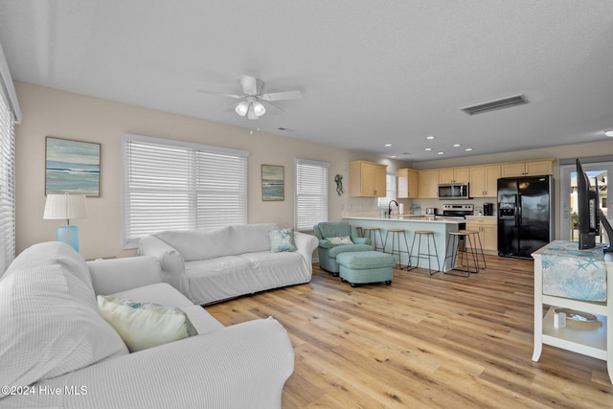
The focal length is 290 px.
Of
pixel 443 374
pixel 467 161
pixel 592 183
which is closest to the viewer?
pixel 443 374

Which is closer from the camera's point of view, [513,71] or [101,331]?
[101,331]

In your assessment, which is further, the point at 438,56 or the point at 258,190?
the point at 258,190

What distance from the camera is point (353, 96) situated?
3.34m

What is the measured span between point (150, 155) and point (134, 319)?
3.19 meters

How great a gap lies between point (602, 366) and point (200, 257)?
13.3ft

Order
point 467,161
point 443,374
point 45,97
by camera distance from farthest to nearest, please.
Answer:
point 467,161 > point 45,97 > point 443,374

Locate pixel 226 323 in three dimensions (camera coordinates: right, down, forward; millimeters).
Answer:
(-823, 1222, 2951)

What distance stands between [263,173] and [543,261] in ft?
12.9

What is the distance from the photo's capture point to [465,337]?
2.60m

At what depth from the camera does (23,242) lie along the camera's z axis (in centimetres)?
297

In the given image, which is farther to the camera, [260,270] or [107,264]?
[260,270]

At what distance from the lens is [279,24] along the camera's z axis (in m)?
2.01

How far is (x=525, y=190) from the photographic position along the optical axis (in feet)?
20.2

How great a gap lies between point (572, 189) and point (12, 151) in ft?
30.1

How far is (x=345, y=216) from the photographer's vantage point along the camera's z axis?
6.45 meters

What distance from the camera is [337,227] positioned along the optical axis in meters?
5.52

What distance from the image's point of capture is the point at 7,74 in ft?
7.32

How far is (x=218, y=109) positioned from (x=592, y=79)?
4130mm

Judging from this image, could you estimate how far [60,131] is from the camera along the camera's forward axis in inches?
124

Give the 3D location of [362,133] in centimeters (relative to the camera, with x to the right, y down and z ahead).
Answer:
(99, -125, 507)

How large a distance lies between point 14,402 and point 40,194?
127 inches

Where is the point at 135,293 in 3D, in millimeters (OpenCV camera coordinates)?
(-1349, 703, 2264)
